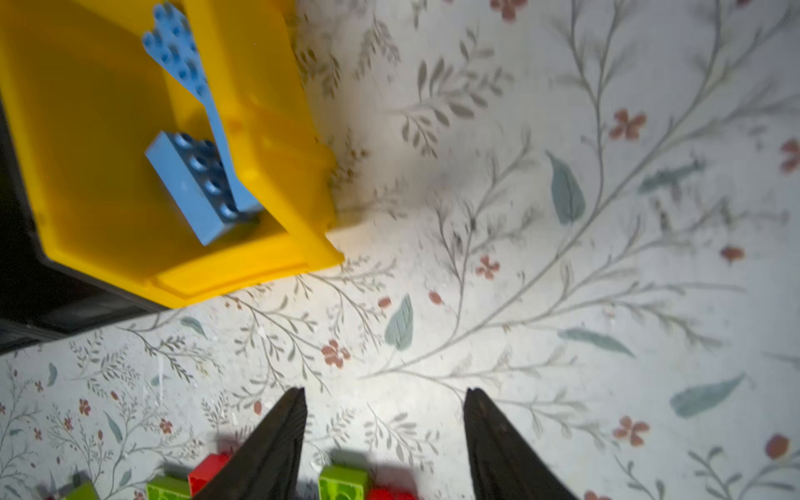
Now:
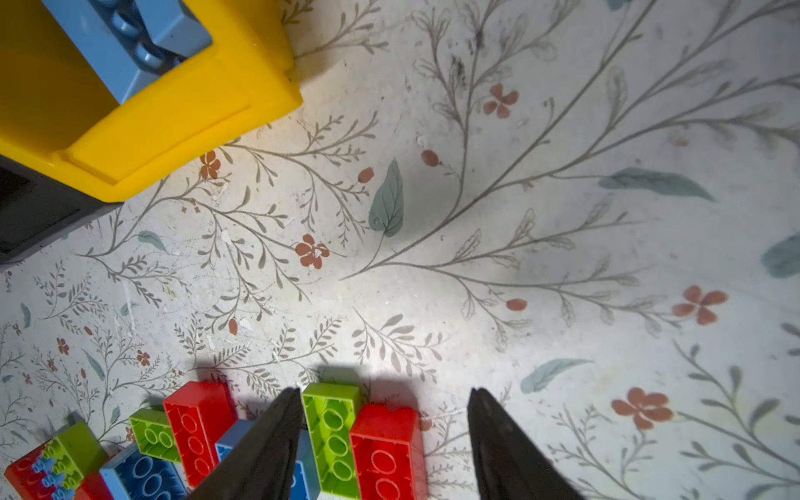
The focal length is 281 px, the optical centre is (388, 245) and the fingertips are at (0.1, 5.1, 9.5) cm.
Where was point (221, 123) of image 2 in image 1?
[281, 271]
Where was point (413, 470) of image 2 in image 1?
out of view
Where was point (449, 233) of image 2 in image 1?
[448, 355]
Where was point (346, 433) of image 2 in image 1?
out of view
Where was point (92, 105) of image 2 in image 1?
[173, 238]
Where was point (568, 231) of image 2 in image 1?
[536, 365]
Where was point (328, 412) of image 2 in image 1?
[339, 494]
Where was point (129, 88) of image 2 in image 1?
[212, 235]
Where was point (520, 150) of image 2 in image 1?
[501, 303]
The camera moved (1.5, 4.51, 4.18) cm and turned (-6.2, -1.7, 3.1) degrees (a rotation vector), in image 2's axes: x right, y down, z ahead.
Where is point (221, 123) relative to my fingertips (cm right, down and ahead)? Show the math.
In image 1: (281, 271)
Lens distortion: small, but non-square pixels can throw off triangulation
Estimated depth ≈ 11.0 cm
Right of the camera ≈ -6.5 cm
Down from the camera ≈ -4.4 cm
From the fingertips = (right, down, depth) − fingertips = (-6.5, -4.4, 11.0) − (0.1, 5.1, 9.5) = (-6.6, -9.5, 1.5) cm
Would the fingertips close on that exact spot? no
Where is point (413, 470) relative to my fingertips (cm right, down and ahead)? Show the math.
In image 1: out of view, so can't triangulate
Estimated depth ≈ 13.5 cm
Right of the camera ≈ 1.3 cm
Down from the camera ≈ 10.1 cm
From the fingertips = (right, down, depth) − fingertips = (1.3, 10.1, 13.5) − (0.1, 5.1, 9.5) = (1.2, 5.0, 4.0) cm
Would the fingertips close on that exact spot? no
